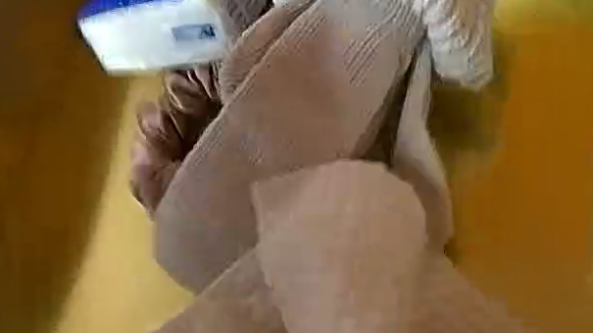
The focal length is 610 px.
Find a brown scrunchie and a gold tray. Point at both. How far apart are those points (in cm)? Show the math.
Brown scrunchie: pixel (172, 123), depth ≈ 17.8 cm
Gold tray: pixel (9, 287), depth ≈ 21.3 cm
Gap in the image plane ≈ 9.7 cm
Depth gap = 21.3 - 17.8 = 3.5 cm
Distance = sqrt(gap in the image plane^2 + depth gap^2) = sqrt(9.7^2 + 3.5^2) = 10.3 cm
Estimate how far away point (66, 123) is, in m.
0.231
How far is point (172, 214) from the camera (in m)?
0.137
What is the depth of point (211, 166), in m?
0.133
